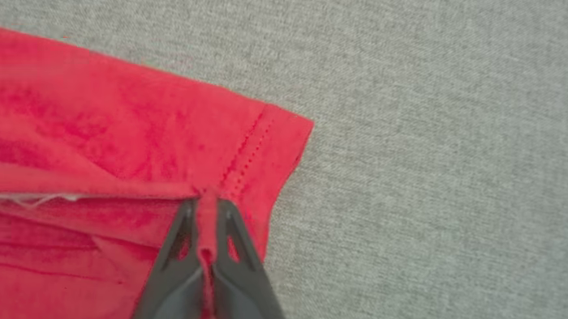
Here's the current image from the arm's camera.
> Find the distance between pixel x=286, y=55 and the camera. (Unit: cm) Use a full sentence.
Pixel x=286, y=55 is at a depth of 15.5 centimeters.
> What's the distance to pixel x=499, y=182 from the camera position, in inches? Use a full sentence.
The distance from the camera to pixel x=499, y=182 is 6.4 inches.
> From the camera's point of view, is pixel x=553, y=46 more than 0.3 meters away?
no
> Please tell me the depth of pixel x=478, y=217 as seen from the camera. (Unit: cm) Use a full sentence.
In camera coordinates, pixel x=478, y=217 has a depth of 15.6 centimeters.
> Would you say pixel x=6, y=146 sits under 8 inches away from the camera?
yes
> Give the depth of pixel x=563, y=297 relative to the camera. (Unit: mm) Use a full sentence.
The depth of pixel x=563, y=297 is 156 millimeters.
